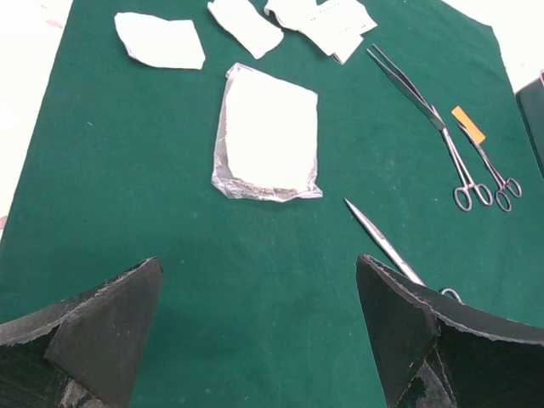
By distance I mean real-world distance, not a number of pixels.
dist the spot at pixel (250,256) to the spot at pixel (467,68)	46.7 centimetres
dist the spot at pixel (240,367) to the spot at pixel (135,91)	21.3 centimetres
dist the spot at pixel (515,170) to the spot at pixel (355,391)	39.4 centimetres
